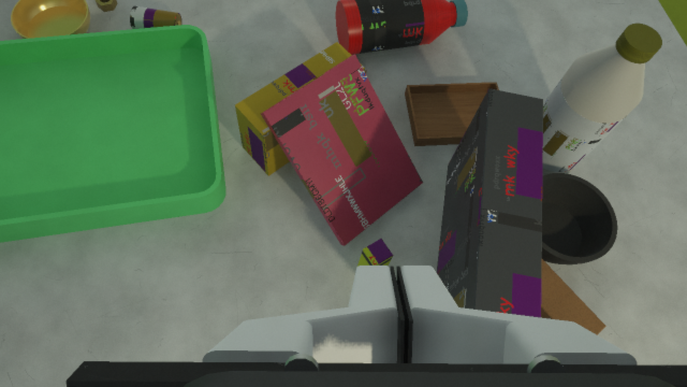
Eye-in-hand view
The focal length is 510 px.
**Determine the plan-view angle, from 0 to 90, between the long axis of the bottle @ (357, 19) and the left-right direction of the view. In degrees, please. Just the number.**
14

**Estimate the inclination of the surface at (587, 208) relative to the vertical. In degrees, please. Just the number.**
17

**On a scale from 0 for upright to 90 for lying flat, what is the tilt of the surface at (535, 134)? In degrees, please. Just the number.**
90

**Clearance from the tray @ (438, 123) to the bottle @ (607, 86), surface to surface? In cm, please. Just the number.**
1

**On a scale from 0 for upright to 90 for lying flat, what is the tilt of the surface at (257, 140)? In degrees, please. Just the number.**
0

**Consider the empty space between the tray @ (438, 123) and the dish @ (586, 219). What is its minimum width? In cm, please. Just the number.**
7

